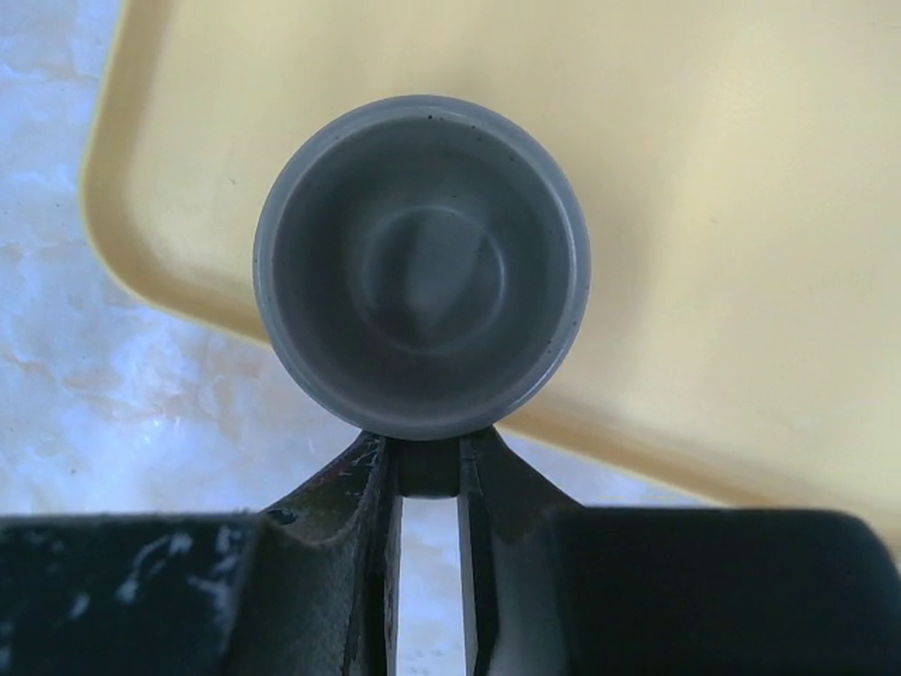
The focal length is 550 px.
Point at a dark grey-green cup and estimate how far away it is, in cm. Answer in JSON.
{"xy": [424, 261], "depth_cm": 14.4}
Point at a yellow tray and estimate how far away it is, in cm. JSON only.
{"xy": [724, 134], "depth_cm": 16.5}
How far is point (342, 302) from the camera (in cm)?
13.5
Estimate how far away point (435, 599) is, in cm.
18.9
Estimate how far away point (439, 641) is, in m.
0.191
